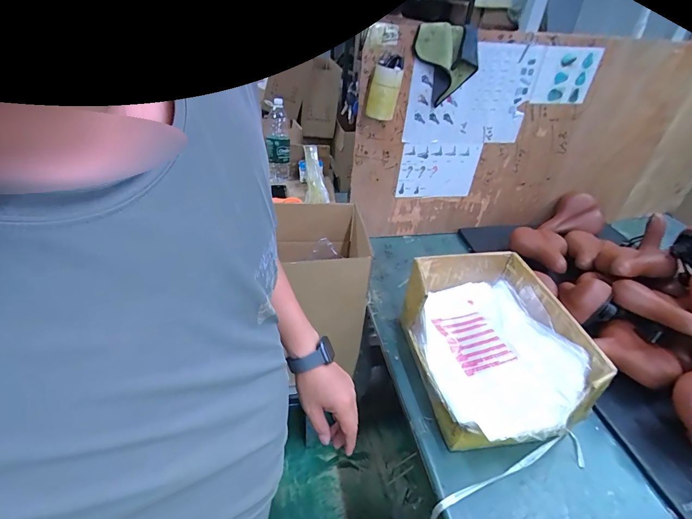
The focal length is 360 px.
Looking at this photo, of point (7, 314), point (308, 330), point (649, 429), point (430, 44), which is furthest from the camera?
point (430, 44)

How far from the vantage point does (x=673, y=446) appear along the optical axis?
2.562ft

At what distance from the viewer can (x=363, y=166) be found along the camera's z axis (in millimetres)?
1212

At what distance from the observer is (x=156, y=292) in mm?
204

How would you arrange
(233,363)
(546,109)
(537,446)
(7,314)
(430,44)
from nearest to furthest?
(7,314) < (233,363) < (537,446) < (430,44) < (546,109)

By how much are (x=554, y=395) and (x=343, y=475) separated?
35.31 inches

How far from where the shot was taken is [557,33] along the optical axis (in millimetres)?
1097

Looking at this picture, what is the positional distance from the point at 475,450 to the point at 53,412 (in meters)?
0.793

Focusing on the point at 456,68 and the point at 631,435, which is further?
the point at 456,68

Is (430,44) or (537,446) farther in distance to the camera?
(430,44)

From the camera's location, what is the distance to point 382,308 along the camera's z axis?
3.573ft

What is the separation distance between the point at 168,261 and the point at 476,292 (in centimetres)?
93.7

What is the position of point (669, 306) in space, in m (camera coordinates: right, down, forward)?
(0.742, 0.107, 0.830)

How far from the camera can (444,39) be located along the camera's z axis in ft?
3.392

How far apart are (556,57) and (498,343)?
0.933 metres

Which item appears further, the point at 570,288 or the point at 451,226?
the point at 451,226

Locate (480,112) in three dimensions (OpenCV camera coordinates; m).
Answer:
(0.435, -0.477, 1.174)

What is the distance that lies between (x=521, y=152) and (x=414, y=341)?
2.703 ft

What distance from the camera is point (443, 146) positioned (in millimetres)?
1216

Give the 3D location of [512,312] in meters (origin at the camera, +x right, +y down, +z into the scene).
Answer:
(0.432, 0.138, 0.939)

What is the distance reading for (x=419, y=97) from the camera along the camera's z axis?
1124 mm

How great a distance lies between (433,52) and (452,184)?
1.447 feet

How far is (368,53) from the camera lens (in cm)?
102.9
